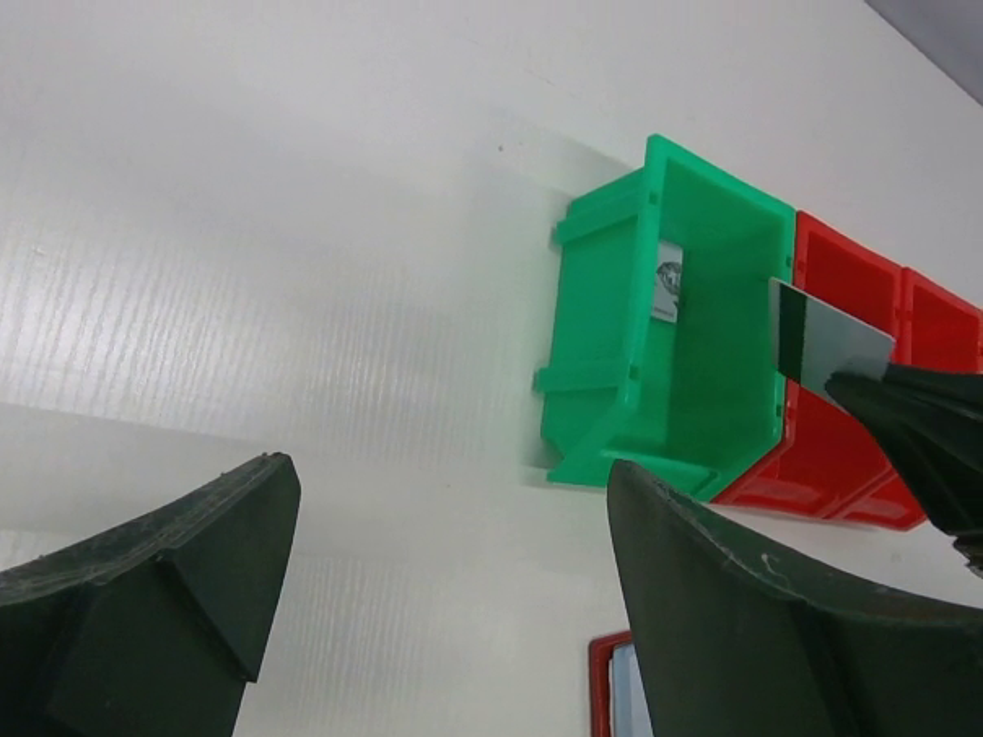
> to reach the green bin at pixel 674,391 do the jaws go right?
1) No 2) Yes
2
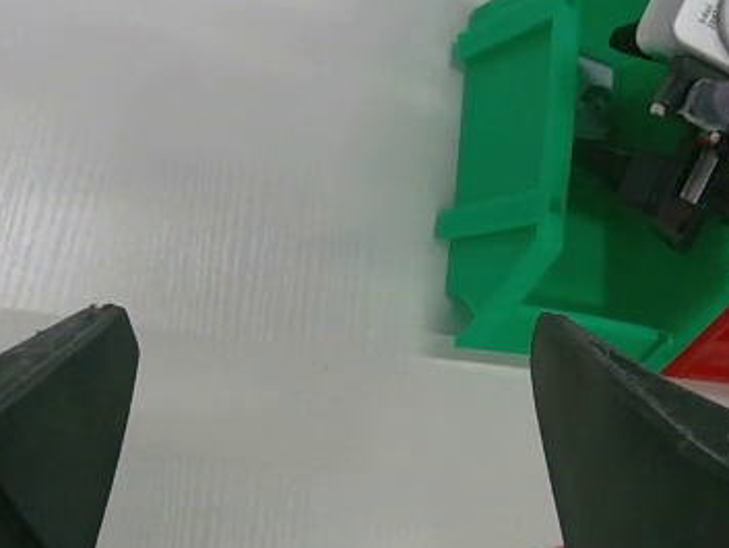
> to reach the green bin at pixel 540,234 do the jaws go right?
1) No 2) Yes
2
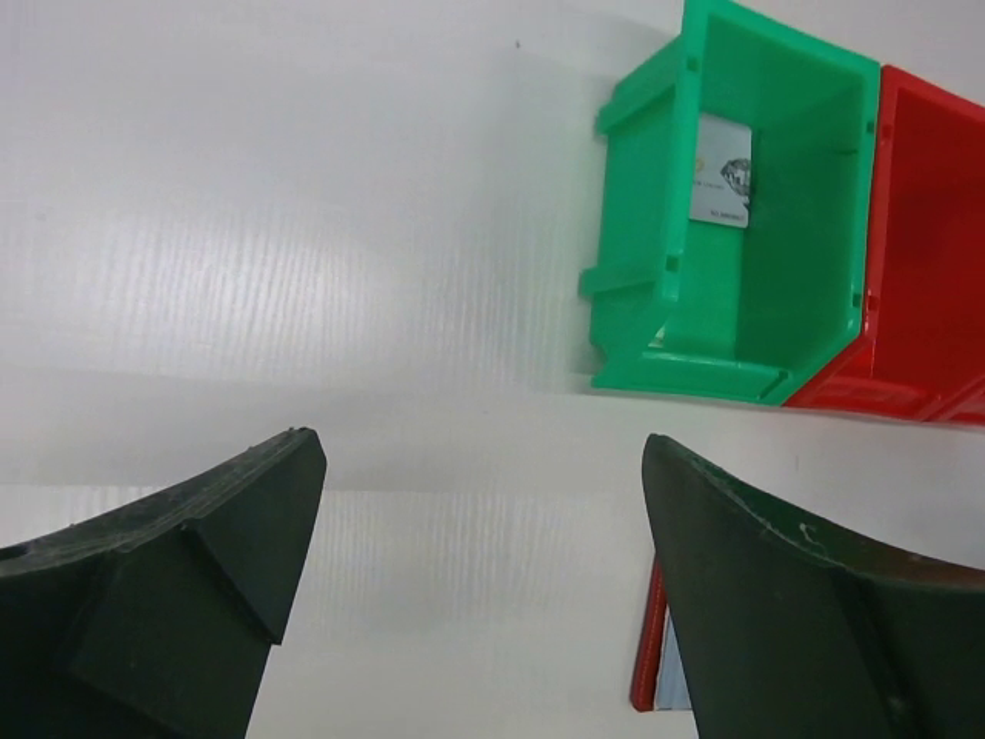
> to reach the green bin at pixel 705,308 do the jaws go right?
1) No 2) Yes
2
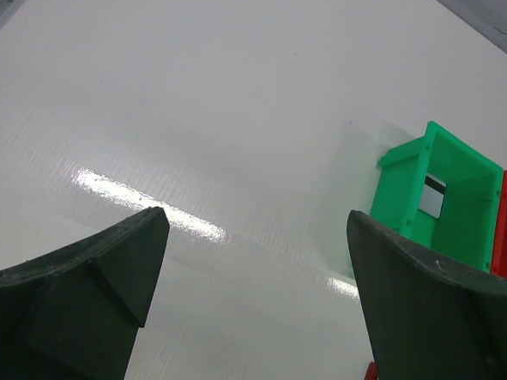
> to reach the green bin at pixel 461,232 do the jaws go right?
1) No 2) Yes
2
